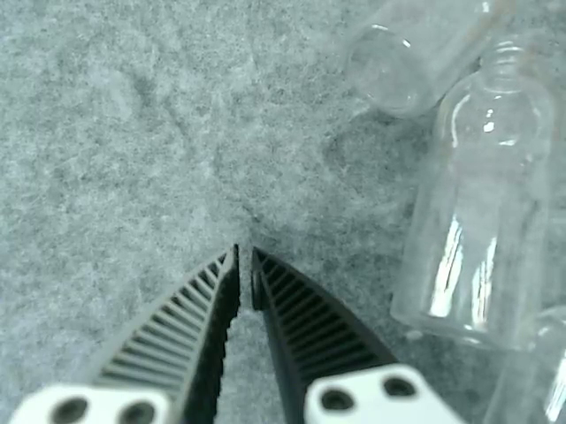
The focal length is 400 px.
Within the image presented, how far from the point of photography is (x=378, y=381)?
0.07m

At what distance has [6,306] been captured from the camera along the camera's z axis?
14.4 centimetres

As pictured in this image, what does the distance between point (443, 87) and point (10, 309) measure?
0.595 ft

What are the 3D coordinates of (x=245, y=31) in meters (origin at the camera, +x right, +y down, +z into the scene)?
(-0.015, -0.075, 0.163)

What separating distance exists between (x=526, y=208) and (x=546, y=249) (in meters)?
0.02

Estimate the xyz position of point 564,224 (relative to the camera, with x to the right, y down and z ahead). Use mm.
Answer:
(102, 3, 144)

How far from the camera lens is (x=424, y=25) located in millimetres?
160

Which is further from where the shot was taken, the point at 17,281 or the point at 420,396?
the point at 17,281

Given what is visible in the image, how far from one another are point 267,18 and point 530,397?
0.17 metres

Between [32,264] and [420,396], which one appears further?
[32,264]

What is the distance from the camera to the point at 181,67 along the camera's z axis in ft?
0.53

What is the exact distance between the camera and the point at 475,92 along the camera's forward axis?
0.15 meters

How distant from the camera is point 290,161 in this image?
5.95 inches

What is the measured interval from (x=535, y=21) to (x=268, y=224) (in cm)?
13.5

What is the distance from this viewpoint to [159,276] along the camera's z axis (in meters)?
0.14

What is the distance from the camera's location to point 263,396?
135mm

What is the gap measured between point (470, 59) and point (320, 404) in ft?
0.47

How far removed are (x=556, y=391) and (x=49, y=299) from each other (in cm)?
17.8

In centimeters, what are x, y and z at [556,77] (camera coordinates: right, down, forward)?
(10.6, -5.4, 15.4)

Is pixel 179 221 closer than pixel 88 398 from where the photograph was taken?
No

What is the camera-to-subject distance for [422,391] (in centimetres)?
7.3
